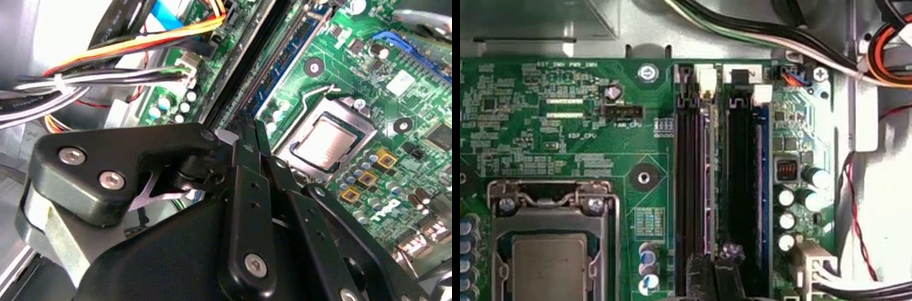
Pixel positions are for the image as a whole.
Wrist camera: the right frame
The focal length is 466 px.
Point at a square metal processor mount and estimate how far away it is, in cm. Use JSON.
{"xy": [550, 267], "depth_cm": 18.5}
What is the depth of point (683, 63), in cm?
19.4
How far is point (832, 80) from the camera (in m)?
0.20
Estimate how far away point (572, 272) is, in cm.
18.6
